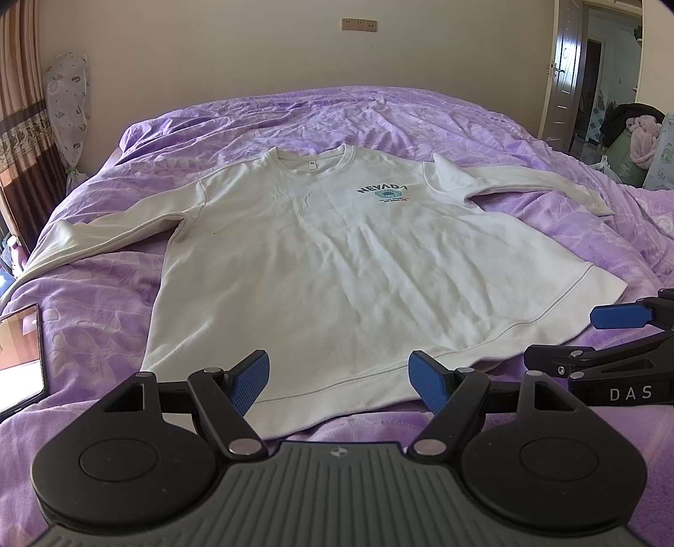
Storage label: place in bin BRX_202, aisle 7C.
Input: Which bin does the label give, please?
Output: The label gives bin BRX_202.
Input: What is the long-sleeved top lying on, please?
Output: It is spread out on a bed with a purple cover.
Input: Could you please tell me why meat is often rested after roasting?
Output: Resting lets the juices settle, so less of them runs out when the meat is carved.
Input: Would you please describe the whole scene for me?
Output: A pale long-sleeved top with a small design on the chest is laid out on a purple bed cover, with a phone at the left edge. Black gripper parts with blue pads are in the foreground, and another similar one reaches in from the right. Behind the bed are a plain wall, a patterned curtain on the left and an open door on the right.
Input: Roughly how far is the spot at x=245, y=479 from the spot at x=352, y=136 in the actual scene, in cm? Answer in JSON.
Output: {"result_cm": 79.5}
Input: How much depth separates the purple bedspread at pixel x=379, y=122 from the spot at x=247, y=18, in cm? Answer in JSON.
Output: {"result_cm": 50.1}
Input: Can you measure the spot at x=269, y=141 to the purple bedspread at pixel x=379, y=122, in cm? Answer in JSON.
Output: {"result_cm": 35.6}
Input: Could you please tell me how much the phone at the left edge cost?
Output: I'm afraid the photo can't tell me what the phone cost.
